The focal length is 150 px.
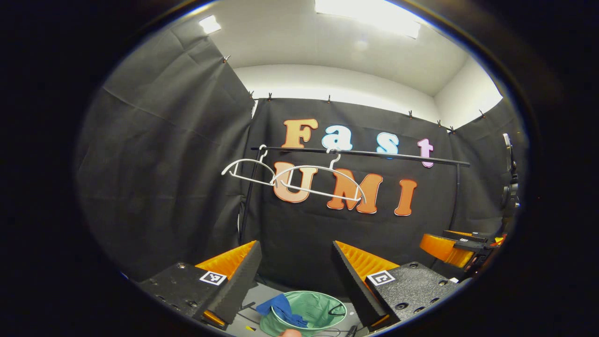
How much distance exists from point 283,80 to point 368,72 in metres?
1.304

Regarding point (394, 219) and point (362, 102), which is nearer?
point (394, 219)

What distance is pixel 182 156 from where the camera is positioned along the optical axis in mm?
572

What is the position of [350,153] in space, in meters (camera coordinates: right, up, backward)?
(0.186, 0.070, -0.511)

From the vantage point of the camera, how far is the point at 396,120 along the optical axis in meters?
1.003

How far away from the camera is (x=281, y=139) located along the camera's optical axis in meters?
1.165

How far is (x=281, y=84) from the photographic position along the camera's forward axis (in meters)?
1.774

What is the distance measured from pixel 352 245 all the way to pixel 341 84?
2.063 m

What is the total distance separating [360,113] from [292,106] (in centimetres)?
59.4

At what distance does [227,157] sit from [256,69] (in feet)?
6.469

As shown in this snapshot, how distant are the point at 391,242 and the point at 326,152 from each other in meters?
0.920

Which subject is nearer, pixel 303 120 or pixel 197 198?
pixel 197 198

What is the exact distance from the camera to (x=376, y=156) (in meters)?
0.468

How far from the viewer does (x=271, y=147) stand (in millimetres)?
670

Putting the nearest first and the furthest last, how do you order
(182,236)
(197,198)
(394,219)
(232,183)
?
(182,236)
(197,198)
(394,219)
(232,183)

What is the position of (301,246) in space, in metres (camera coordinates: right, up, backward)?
(0.016, -0.622, -0.945)

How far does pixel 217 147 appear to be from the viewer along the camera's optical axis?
86.2 cm

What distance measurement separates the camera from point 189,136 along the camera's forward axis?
59.9cm

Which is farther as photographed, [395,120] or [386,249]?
[395,120]

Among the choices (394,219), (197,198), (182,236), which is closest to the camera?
(182,236)

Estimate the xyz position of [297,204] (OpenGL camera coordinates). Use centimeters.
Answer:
(-1.0, -27.7, -103.7)

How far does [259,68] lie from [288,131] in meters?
1.767

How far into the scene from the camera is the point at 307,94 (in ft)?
4.089
